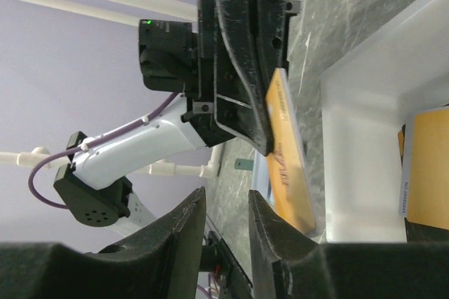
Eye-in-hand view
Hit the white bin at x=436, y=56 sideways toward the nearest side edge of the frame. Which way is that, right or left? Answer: right
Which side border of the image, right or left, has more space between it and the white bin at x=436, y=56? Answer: left
